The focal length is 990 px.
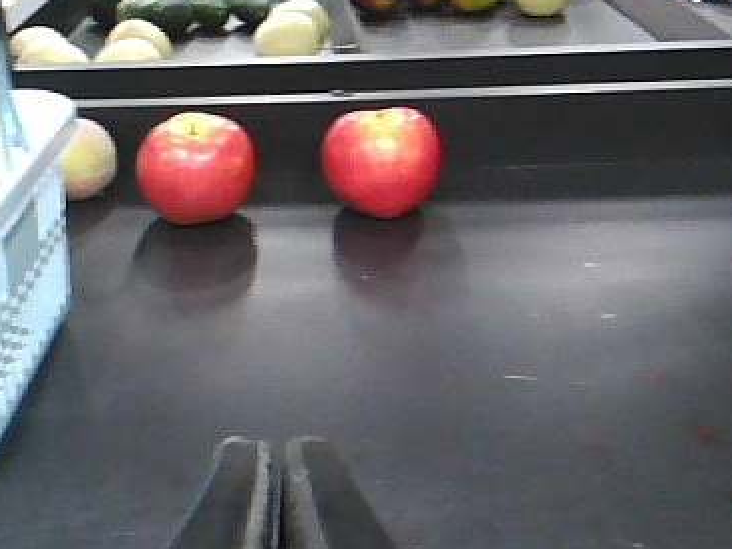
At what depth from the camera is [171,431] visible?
0.577 meters

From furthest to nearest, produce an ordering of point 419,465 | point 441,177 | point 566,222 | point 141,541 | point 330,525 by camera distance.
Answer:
1. point 441,177
2. point 566,222
3. point 419,465
4. point 141,541
5. point 330,525

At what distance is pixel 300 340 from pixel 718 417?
10.22 inches

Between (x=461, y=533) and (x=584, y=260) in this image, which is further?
(x=584, y=260)

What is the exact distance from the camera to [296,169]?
3.105 ft

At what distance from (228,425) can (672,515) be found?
9.61 inches

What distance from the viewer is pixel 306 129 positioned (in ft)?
3.052

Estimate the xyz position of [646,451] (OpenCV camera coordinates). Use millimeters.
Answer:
(152, 97, 564)

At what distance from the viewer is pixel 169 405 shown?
0.600 meters

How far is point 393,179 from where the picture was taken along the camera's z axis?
0.814m

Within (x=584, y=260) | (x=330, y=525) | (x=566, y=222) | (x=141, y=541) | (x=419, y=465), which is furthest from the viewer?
(x=566, y=222)

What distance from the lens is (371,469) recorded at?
547 mm

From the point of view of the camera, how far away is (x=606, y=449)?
22.25 inches

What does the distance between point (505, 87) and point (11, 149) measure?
607 millimetres

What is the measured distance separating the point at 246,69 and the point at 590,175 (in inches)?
14.09

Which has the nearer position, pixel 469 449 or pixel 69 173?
pixel 469 449

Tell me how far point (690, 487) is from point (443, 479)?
126 millimetres

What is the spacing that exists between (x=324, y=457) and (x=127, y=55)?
103.3cm

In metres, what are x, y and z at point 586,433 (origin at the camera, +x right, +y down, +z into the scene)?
(0.123, 0.090, 0.578)

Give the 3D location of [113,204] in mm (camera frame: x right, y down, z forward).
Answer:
(-228, -63, 882)

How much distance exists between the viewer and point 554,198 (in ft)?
2.913

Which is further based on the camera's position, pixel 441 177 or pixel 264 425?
pixel 441 177

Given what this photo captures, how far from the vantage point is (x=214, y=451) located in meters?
0.560
